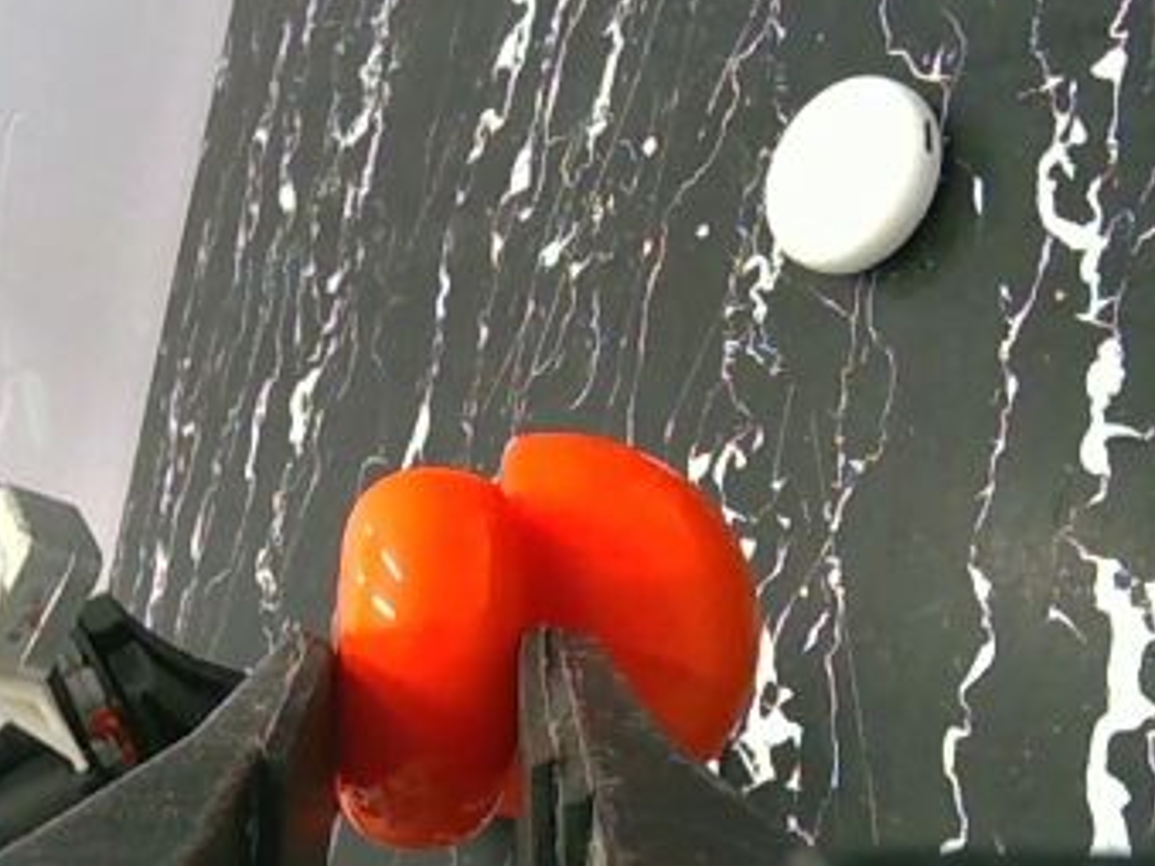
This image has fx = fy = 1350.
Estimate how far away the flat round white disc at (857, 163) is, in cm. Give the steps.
Physical size ≈ 5.0 cm
Edge pixels: (821, 273), (886, 76)
Size in pixels = √((886 - 821)² + (273 - 76)²) = 207 px
Distance = focal length × physical size / size in pixels = 1350 × 5.0 / 207 = 32.6 cm
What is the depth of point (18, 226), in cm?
83.5
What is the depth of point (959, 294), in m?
0.315
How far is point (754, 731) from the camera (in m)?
0.345
